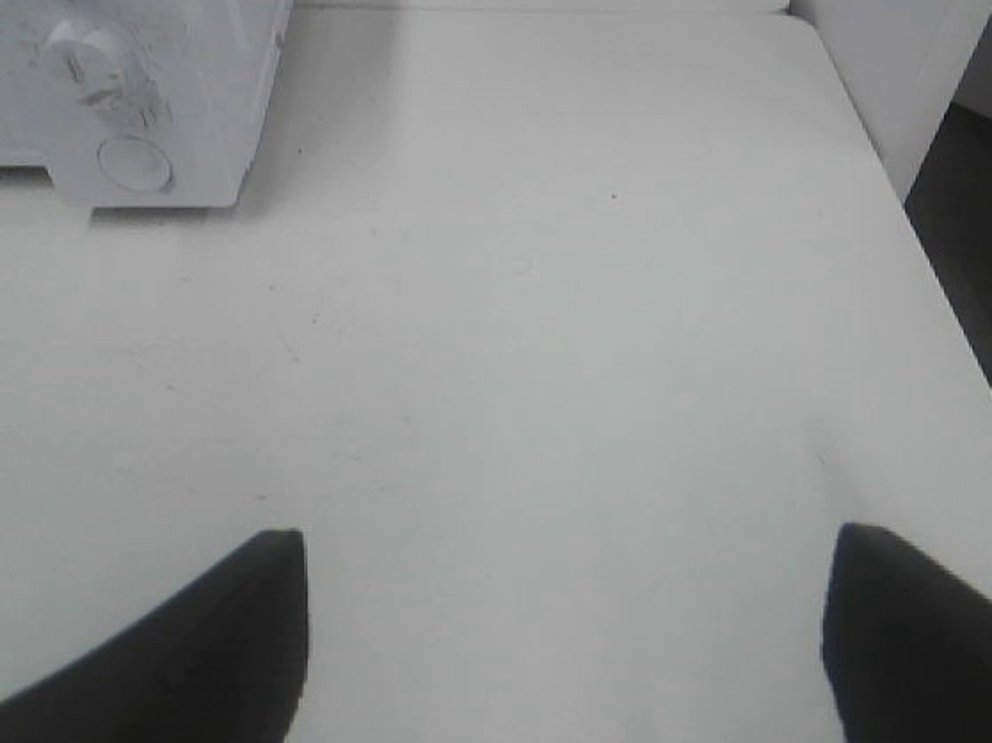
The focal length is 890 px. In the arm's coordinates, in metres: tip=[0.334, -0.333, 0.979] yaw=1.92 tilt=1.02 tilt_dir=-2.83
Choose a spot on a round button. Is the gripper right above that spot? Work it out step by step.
Round button: at (128, 159)
Where the gripper would land: below the image
Gap right in the image ≈ -0.212 m
Gap up in the image ≈ 0.327 m
Image right, in the arm's axes = (cos(yaw), sin(yaw)) = (cos(1.92), sin(1.92)) = (-0.342, 0.940)
Image up, in the arm's axes = (-sin(yaw), cos(yaw)) = (-0.940, -0.342)
Move = gap right × image right + gap up × image up = -0.212 × (-0.342, 0.940) + 0.327 × (-0.940, -0.342) = (-0.235, -0.311) m
Goal = tip + move = (0.334, -0.333) + (-0.235, -0.311) = (0.099, -0.644) m
Length of the move = √((-0.235)² + (-0.311)²) = 0.390 m
Lined up (within 0.02 m)? 0.390 ≥ 0.02, so no
